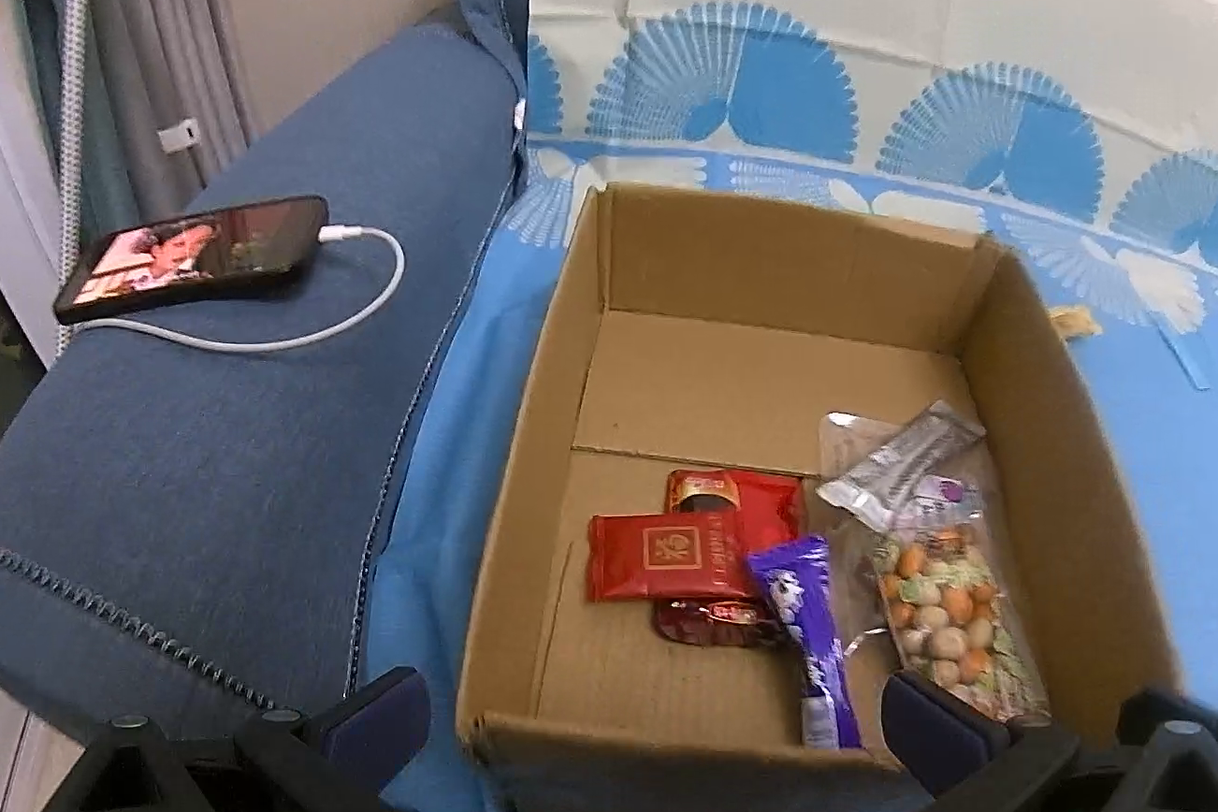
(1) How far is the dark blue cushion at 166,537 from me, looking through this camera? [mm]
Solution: 223
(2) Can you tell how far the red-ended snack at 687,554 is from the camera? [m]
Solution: 0.340
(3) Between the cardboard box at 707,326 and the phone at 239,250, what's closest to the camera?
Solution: phone
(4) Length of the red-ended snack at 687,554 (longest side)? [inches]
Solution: 3.0
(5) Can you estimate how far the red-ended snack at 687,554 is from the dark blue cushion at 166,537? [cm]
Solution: 23.7
